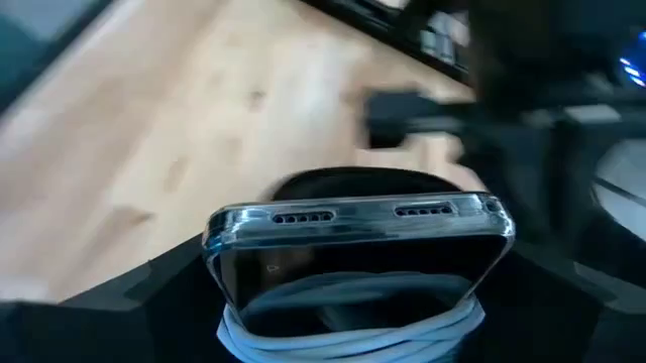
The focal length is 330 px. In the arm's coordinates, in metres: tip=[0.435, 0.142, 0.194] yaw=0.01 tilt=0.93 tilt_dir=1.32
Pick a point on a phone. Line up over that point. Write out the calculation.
Phone: at (352, 242)
Spot straight below the gripper: (256, 317)
Offset right in the image ≈ -0.016 m, ignoring height (the point only appears right of the landing spot because of the viewpoint)
Offset up in the image ≈ -0.016 m, ignoring height (the point only appears above the landing spot because of the viewpoint)
Image right, in the arm's axes = (cos(yaw), sin(yaw)) = (cos(0.01), sin(0.01)) = (1.000, 0.010)
Image up, in the arm's axes = (-sin(yaw), cos(yaw)) = (-0.010, 1.000)
Move = offset right × image right + offset up × image up = -0.016 × (1.000, 0.010) + (-0.016) × (-0.010, 1.000) = (-0.016, -0.016) m
Target = tip + move = (0.435, 0.142) + (-0.016, -0.016) = (0.419, 0.126) m
Length of the move = √((-0.016)² + (-0.016)²) = 0.023 m
Already lined up (within 0.02 m)? 0.023 ≥ 0.02, so no
